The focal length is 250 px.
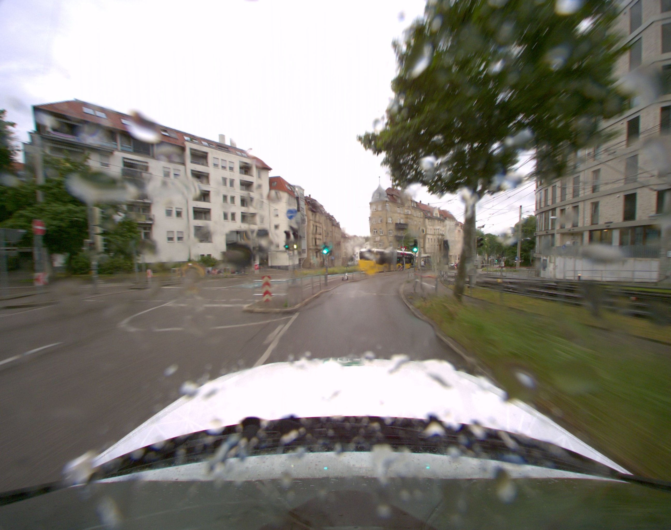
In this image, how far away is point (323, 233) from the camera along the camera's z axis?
79146 mm

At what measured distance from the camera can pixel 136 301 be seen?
33.5 feet

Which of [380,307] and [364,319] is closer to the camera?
[364,319]

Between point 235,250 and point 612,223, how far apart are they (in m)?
46.9

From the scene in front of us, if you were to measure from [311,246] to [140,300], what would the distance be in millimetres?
54197

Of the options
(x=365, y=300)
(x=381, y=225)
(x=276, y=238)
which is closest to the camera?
(x=365, y=300)

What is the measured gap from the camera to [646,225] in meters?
18.7

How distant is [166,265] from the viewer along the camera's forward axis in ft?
112

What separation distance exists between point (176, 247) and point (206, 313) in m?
35.4

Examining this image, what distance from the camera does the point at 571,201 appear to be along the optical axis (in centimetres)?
2574

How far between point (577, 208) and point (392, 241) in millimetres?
45361

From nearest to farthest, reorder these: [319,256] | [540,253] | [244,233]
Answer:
1. [540,253]
2. [244,233]
3. [319,256]

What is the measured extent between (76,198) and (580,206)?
146 feet

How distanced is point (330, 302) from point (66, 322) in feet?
23.8

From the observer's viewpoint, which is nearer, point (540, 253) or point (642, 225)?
point (642, 225)

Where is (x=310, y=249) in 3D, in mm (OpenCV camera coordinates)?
(-7698, -3618, 64541)

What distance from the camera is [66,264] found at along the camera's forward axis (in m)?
26.5

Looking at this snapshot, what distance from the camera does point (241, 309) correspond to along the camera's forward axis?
807cm

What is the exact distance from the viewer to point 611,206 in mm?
21365

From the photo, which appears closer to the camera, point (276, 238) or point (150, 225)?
point (150, 225)

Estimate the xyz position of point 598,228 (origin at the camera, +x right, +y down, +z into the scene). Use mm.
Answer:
(23367, -3127, 22744)

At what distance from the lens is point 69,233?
61.0 feet

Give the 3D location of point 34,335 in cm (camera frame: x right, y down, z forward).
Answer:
(-626, 146, 514)
